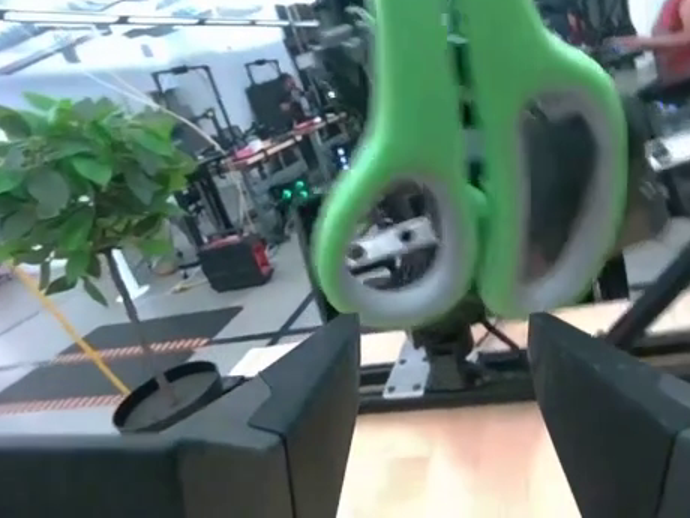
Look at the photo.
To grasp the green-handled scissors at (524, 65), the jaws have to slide right.
